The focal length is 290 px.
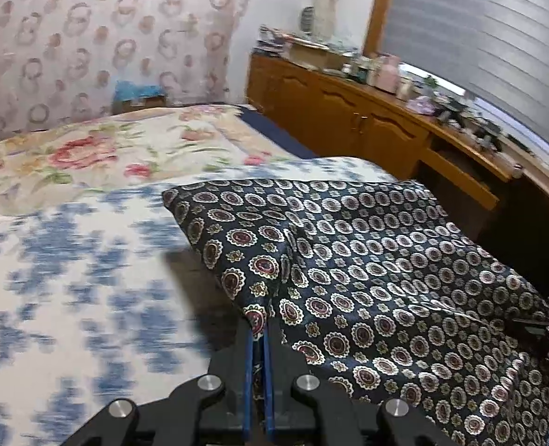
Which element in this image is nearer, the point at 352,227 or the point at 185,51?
the point at 352,227

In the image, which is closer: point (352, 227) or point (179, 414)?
point (179, 414)

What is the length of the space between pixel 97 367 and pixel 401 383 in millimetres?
190

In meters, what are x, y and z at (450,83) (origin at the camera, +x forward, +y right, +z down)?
(1.343, 1.059, -0.861)

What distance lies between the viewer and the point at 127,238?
0.222 m

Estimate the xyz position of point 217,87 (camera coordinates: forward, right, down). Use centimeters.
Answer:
(195.7, -40.7, -102.4)

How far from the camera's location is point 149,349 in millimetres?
153

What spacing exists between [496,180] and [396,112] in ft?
1.869

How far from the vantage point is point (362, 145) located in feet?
4.685

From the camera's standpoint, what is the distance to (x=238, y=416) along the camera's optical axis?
2.60 inches

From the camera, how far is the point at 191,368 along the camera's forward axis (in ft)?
0.493

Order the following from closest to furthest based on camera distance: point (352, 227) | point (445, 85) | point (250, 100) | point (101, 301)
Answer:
1. point (101, 301)
2. point (352, 227)
3. point (445, 85)
4. point (250, 100)

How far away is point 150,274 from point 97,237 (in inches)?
2.71

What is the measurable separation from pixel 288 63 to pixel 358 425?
78.23 inches

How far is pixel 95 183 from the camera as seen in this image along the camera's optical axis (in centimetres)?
71.8

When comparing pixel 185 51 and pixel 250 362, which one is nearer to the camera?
pixel 250 362

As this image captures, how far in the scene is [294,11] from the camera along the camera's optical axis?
189.5cm

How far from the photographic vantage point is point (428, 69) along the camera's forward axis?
141.3 centimetres

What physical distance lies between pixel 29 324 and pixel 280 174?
0.314 meters

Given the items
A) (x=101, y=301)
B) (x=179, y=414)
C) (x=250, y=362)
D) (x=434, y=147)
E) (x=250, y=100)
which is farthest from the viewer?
(x=250, y=100)

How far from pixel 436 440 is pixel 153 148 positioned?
1053 millimetres

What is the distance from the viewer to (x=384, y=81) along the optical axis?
148.4 cm

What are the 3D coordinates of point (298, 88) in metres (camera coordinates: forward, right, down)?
(1.706, 0.159, -0.865)
